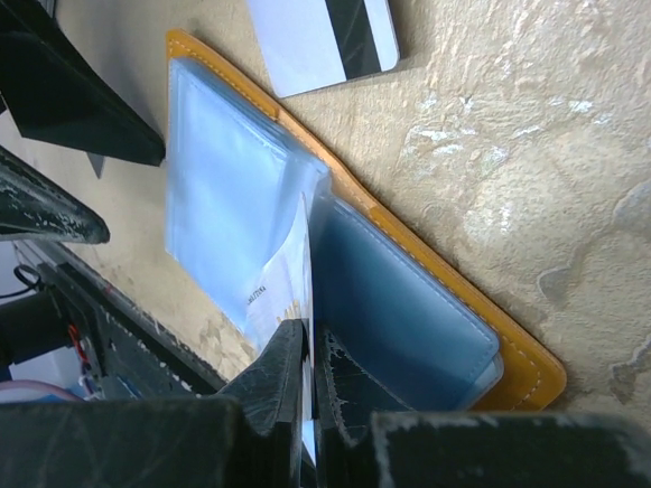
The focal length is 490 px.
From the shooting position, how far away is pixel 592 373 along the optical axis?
97 millimetres

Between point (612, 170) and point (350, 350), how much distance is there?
0.08 m

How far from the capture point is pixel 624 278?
0.09 m

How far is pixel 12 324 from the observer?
454mm

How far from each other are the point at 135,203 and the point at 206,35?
0.14 metres

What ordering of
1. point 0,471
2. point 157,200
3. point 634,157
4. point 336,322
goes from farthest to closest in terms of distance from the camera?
point 157,200
point 336,322
point 634,157
point 0,471

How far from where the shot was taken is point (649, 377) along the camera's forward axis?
0.291 feet

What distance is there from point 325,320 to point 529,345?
58 mm

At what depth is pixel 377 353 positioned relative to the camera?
0.13m

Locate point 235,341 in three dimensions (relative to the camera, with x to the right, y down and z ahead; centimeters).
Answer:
(-4.2, 4.5, 22.4)

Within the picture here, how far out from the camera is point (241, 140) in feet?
0.49

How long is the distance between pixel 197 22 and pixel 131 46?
0.205 ft

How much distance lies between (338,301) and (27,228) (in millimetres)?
129

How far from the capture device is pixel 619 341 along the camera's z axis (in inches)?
3.59

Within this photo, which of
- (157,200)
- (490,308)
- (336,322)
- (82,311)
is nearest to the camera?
(490,308)

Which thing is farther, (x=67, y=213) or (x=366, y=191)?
(x=67, y=213)

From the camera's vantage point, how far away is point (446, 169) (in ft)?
0.35

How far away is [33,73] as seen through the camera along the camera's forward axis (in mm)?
196

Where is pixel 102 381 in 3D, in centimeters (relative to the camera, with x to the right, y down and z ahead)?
(-22.1, 13.6, 47.4)

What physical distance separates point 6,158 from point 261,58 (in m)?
0.10

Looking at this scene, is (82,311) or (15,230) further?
(82,311)

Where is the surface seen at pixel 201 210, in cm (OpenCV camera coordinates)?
(-4.7, -1.2, 18.3)

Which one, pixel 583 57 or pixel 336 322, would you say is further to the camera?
pixel 336 322
